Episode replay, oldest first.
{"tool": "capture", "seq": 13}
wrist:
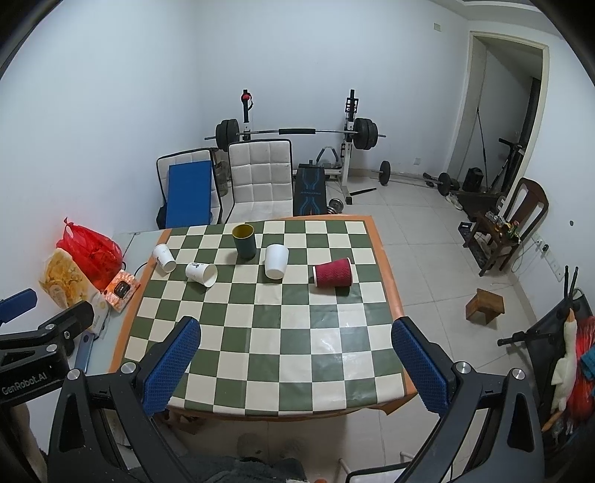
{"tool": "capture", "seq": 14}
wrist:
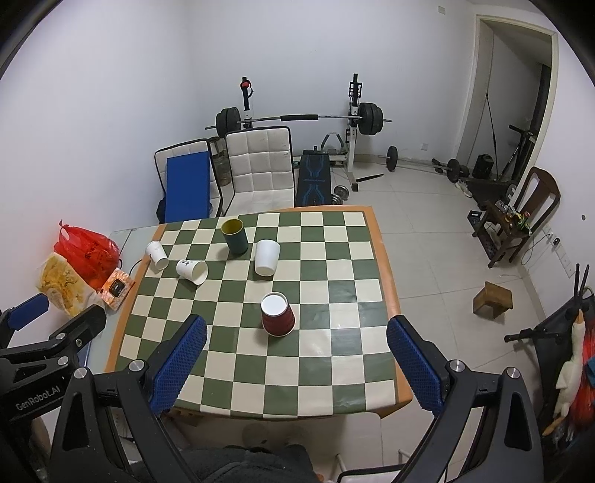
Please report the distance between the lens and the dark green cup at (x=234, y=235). 28.0 inches.
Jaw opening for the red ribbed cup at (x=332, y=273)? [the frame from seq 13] 2.8 inches.
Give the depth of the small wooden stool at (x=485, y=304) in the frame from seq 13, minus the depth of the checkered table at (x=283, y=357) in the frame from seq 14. 23.5 inches.
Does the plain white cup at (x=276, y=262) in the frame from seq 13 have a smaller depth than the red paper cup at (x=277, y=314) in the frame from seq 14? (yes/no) No.
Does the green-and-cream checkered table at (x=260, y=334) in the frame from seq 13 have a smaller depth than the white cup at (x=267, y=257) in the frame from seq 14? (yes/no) Yes.
